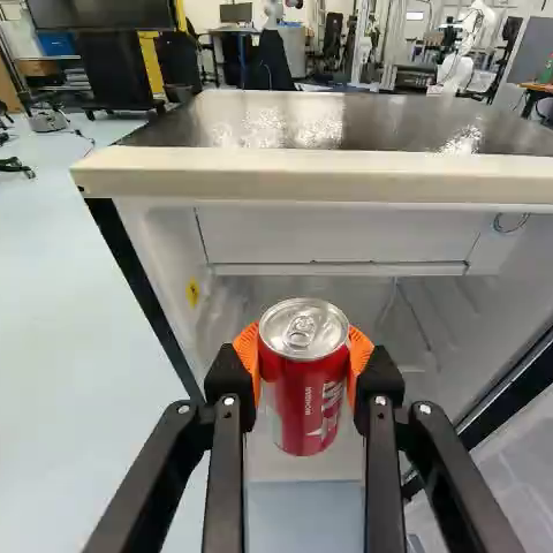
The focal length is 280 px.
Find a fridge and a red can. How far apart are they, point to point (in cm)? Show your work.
Fridge: pixel (492, 265), depth ≈ 36.6 cm
Red can: pixel (302, 331), depth ≈ 17.4 cm
Difference across the image ≈ 25.7 cm
Depth difference = 36.6 − 17.4 = 19.2 cm
Total distance = √(difference across the image² + depth difference²) = √(25.7² + 19.2²) = 32.1 cm
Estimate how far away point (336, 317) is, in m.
0.18
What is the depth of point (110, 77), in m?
3.25
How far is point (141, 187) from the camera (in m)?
0.20
